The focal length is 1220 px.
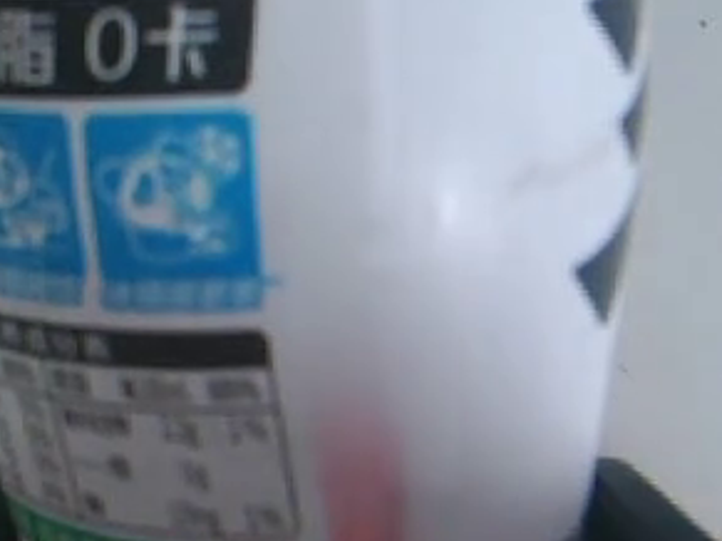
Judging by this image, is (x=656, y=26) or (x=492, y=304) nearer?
(x=492, y=304)

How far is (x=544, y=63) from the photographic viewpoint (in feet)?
0.25

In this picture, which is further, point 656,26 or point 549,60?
point 656,26

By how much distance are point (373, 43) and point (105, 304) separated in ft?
0.07

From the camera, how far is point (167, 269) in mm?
73

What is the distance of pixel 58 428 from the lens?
0.08 m

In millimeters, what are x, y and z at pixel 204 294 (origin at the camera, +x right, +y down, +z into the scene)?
(-9, 1, 73)

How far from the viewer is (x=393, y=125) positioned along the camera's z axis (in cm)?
7.0

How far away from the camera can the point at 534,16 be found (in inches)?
2.92

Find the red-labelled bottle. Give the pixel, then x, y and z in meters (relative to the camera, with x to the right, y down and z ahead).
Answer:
[274,281], at (-0.005, 0.001, 0.073)

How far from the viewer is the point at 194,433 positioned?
0.08m

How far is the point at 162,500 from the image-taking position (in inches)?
3.22

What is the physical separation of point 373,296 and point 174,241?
0.01 meters

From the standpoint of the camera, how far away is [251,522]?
82mm

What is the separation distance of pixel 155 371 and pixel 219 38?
22 mm

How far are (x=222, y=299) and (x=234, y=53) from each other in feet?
0.05

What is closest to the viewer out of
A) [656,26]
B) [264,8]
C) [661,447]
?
[264,8]

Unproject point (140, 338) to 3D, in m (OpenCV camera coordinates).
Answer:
(-0.014, 0.004, 0.075)
